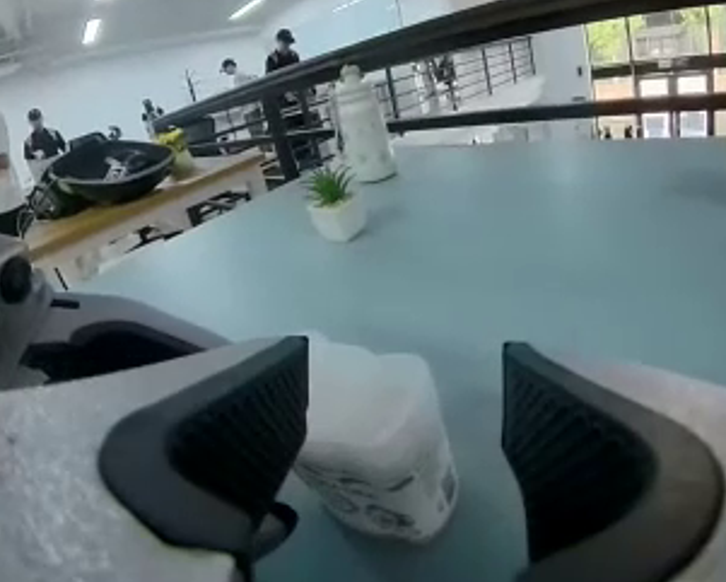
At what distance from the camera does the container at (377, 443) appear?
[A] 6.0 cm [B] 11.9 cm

[B] 11.9 cm

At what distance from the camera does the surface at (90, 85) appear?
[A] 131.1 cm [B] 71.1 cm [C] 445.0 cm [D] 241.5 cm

[C] 445.0 cm

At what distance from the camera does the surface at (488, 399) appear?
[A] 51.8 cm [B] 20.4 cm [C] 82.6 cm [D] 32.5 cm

[B] 20.4 cm

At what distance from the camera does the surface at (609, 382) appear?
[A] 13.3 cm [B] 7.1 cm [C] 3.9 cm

[B] 7.1 cm

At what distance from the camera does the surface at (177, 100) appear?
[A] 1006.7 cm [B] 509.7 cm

[B] 509.7 cm

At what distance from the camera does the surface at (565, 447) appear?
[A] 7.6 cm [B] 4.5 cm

[A] 7.6 cm

